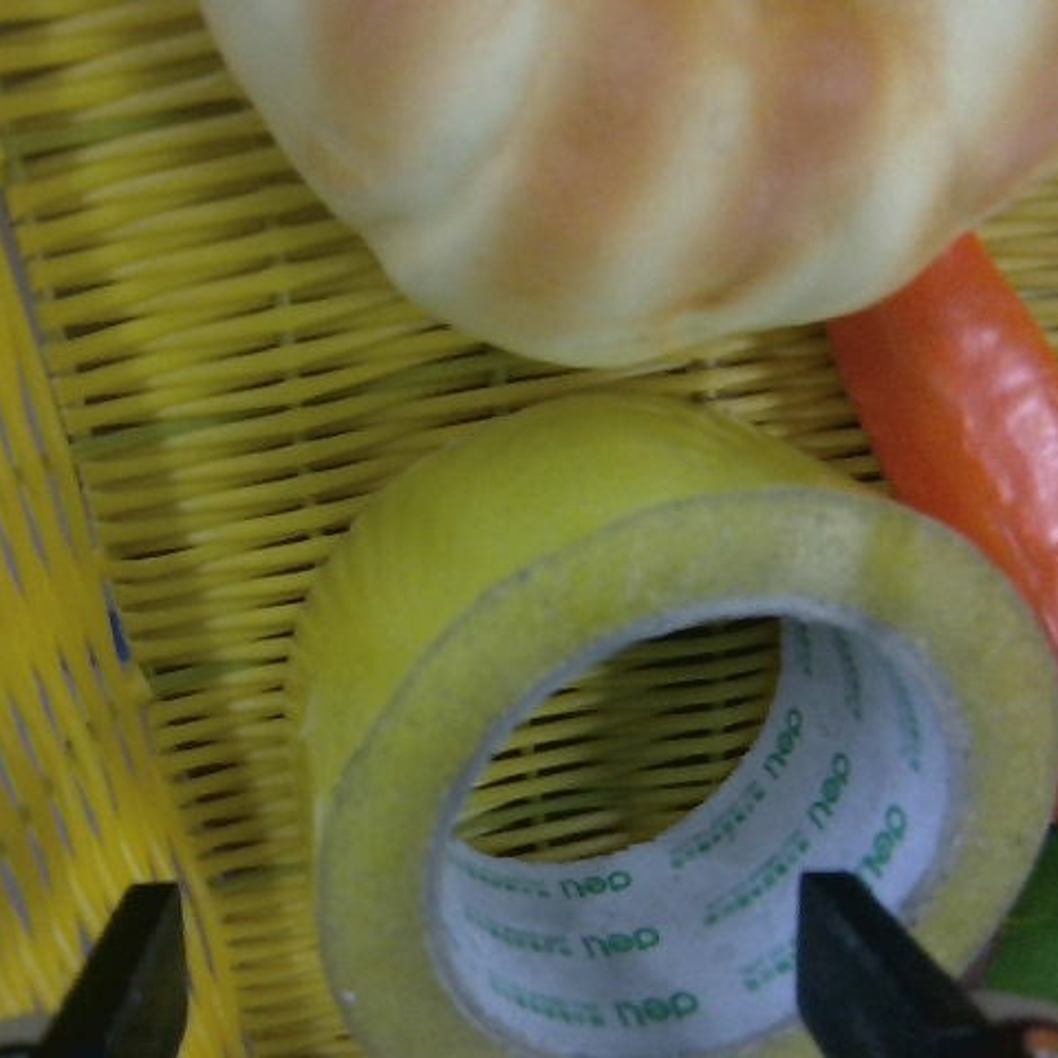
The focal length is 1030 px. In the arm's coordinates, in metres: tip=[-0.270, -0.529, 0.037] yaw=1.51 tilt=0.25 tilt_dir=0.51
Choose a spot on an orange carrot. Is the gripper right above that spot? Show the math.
Orange carrot: pixel (999, 505)
Going straight down, the gripper lands at: (483, 898)
Offset right in the picture ≈ 0.083 m
Offset up in the picture ≈ 0.057 m
Picture right, in the arm's axes = (cos(yaw), sin(yaw)) = (cos(1.51), sin(1.51)) = (0.061, 0.998)
Picture up, in the arm's axes = (-sin(yaw), cos(yaw)) = (-0.998, 0.061)
Move = offset right × picture right + offset up × picture up = 0.083 × (0.061, 0.998) + 0.057 × (-0.998, 0.061) = (-0.052, 0.086) m
New position = tip + move = (-0.270, -0.529) + (-0.052, 0.086) = (-0.322, -0.443) m
Distance to move = √((-0.052)² + 0.086²) = 0.100 m
Lined up (within 0.02 m)? 0.100 ≥ 0.02, so no
